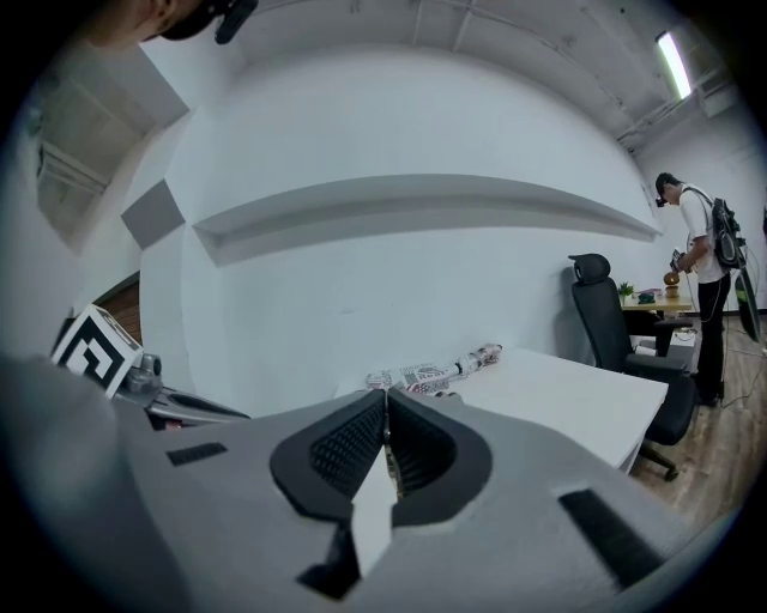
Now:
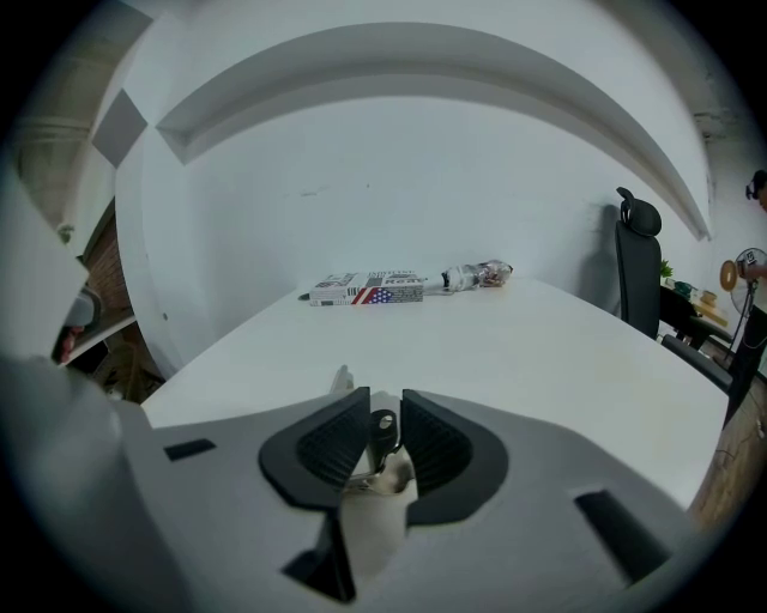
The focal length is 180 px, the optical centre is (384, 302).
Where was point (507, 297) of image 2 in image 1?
[503, 369]
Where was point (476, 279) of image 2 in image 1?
[479, 362]
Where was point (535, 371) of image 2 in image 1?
[529, 415]
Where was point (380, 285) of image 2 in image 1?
[418, 381]
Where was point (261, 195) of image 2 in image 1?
[305, 310]
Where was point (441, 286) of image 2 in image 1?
[457, 373]
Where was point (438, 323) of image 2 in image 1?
[466, 402]
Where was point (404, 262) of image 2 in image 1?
[424, 357]
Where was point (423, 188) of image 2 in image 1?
[431, 302]
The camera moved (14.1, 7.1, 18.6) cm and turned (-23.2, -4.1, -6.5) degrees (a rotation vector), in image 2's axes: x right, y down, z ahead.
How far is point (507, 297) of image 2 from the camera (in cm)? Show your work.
Same point in image 1: (503, 369)
Lens distortion: too large to triangulate
Depth: about 38.6 cm
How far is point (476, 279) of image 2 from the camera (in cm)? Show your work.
Same point in image 1: (479, 362)
Lens distortion: too large to triangulate
Depth: about 44.0 cm
